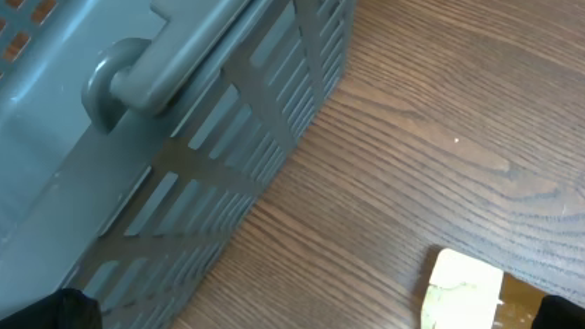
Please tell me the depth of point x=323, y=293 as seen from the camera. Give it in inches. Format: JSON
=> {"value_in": 13.7}
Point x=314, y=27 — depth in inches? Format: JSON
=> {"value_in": 8.1}
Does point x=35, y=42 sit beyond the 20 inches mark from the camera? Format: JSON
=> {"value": false}
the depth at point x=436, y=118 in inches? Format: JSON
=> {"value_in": 14.0}
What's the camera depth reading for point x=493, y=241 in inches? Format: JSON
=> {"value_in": 13.1}
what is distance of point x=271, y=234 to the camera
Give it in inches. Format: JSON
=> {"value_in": 14.2}
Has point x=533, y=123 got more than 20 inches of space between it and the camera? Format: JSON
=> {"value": false}
